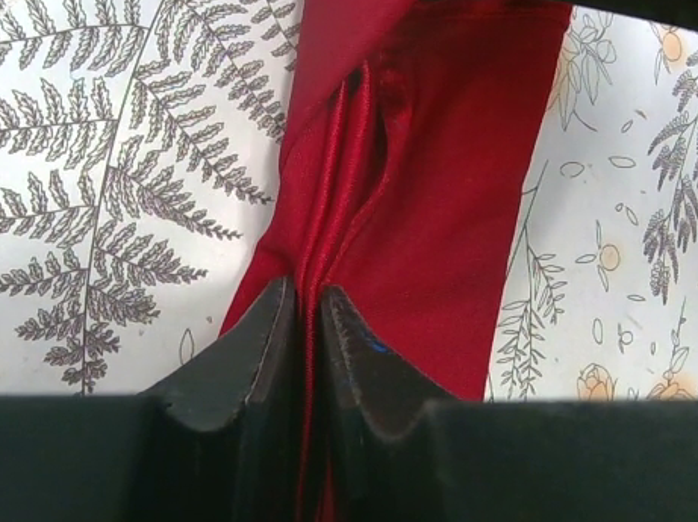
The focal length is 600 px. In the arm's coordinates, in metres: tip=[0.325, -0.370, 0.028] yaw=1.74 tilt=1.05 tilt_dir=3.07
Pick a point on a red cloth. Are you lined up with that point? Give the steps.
Red cloth: pixel (420, 97)
Spot straight below the gripper: (306, 296)
Gap right in the image ≈ 0.033 m
Gap up in the image ≈ 0.055 m
Image right, in the arm's axes = (cos(yaw), sin(yaw)) = (cos(1.74), sin(1.74)) = (-0.168, 0.986)
Image up, in the arm's axes = (-sin(yaw), cos(yaw)) = (-0.986, -0.168)
Move = gap right × image right + gap up × image up = 0.033 × (-0.168, 0.986) + 0.055 × (-0.986, -0.168) = (-0.060, 0.023) m
New position = tip + move = (0.325, -0.370) + (-0.060, 0.023) = (0.265, -0.347) m
Length of the move = √((-0.060)² + 0.023²) = 0.064 m
Lined up (within 0.02 m)? 0.064 ≥ 0.02, so no
